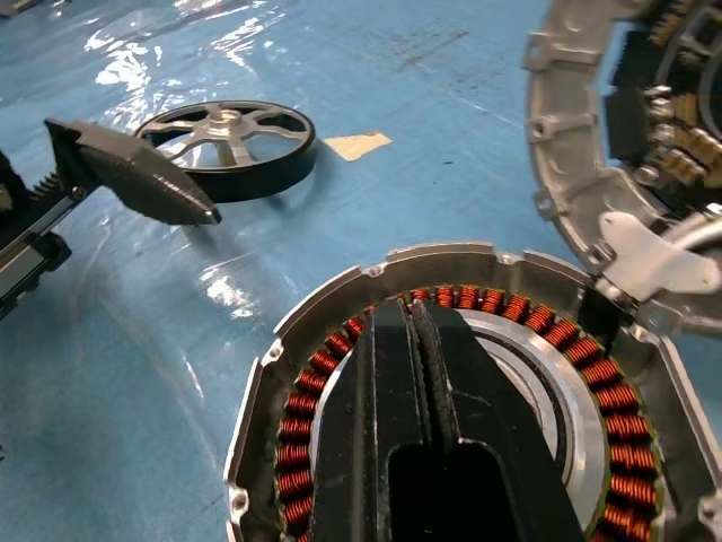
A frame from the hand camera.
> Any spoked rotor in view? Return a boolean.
True
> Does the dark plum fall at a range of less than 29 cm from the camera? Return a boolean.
Not in this picture
